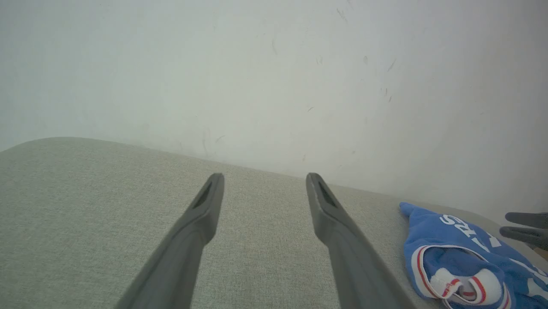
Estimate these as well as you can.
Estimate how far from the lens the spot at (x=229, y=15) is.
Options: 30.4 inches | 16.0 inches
16.0 inches

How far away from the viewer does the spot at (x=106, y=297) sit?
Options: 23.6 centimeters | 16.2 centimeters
16.2 centimeters

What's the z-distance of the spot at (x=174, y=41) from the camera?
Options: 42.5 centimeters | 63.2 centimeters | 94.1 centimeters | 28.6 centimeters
42.5 centimeters

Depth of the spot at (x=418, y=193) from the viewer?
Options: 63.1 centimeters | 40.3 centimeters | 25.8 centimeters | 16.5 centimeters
63.1 centimeters

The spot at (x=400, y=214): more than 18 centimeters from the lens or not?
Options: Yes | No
Yes

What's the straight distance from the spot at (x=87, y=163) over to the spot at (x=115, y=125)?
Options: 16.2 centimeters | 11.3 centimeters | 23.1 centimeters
23.1 centimeters

